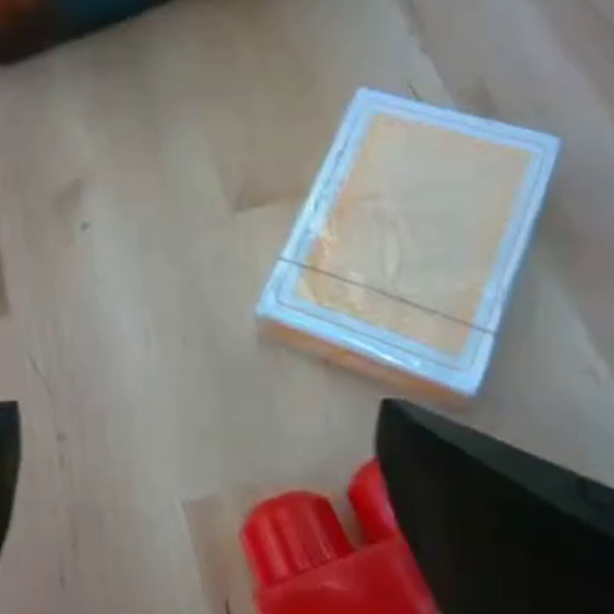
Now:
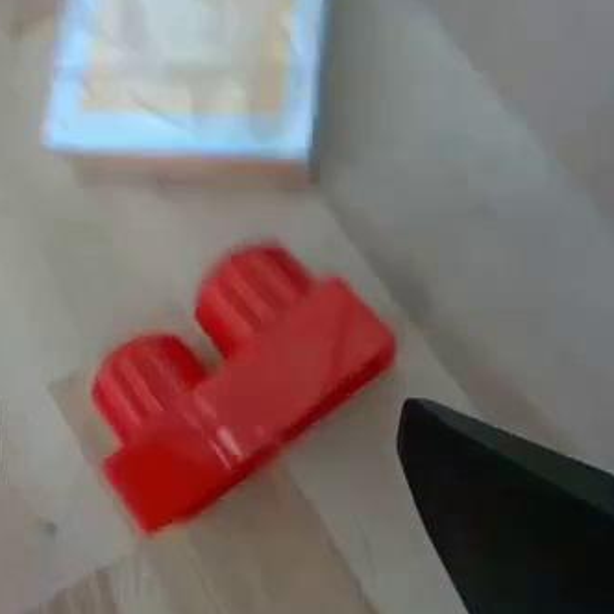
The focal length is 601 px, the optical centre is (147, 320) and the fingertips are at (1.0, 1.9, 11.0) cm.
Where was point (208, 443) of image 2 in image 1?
out of view
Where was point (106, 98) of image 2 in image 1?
[321, 294]
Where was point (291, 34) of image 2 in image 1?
[482, 303]
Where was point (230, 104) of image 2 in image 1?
[422, 337]
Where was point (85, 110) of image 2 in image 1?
[300, 296]
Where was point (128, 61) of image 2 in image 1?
[347, 273]
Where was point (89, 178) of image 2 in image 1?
[270, 340]
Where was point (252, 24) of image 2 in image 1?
[454, 286]
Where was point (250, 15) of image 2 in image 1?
[453, 279]
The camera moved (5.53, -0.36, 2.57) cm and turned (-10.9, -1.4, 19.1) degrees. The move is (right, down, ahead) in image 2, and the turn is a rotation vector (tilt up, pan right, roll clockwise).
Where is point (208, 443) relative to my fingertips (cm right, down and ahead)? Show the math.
In image 1: out of view, so can't triangulate
Depth by eye ~ 12.0 cm
Right of the camera = (x - centre x) * depth / focal length = (208 - 147) * 12.0 / 601 = 1.2 cm
Down from the camera = (y - centre y) * depth / focal length = (443 - 320) * 12.0 / 601 = 2.5 cm
Offset = (right, down, depth) - fingertips = (1.2, 2.5, 12.0) - (1.0, 1.9, 11.0) = (0.2, 0.6, 1.0) cm
If I closed now, would that point be between the fingertips? maybe
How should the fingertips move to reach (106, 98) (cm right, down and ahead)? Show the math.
In image 1: (321, 294)
Lens distortion: small
With the camera's turn undone = (321, 294) rotated by (10.9, 1.4, -19.1) degrees = (305, 117)
Parallax in x = 305 - 106 = 199 px
Pixels from centre = 305 - 147 = 158 px
Depth = (focal length * move right - pixels from centre * move ahead) / parallax = (601 * 5.53 - 158 * 2.57) / 199 = (3323.53 - 406.06) / 199 = 2917.47 / 199 = 14.7 cm
Right of the camera = (x - centre x) * depth / focal length = (106 - 147) * 14.7 / 601 = -1.0 cm
Down from the camera = (y - centre y) * depth / focal length = (98 - 320) * 14.7 / 601 = -5.4 cm
Offset = (right, down, depth) - fingertips = (-1.0, -5.4, 14.7) - (1.0, 1.9, 11.0) = (-2.0, -7.3, 3.7) cm
If I closed now, would that point be between the fingertips? no
